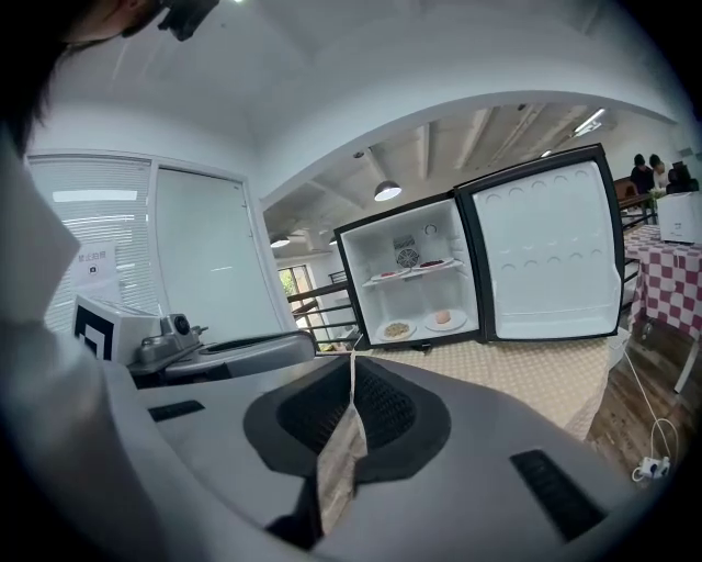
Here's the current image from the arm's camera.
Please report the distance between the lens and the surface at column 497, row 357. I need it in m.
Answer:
0.355 m.
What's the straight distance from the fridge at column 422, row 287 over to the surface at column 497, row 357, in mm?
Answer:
399 mm.
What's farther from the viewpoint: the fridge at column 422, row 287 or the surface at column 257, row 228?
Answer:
The surface at column 257, row 228.
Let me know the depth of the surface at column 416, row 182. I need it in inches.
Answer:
182.2 in.
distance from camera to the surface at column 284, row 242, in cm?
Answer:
392.9 cm.
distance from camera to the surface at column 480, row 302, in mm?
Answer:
408 mm.
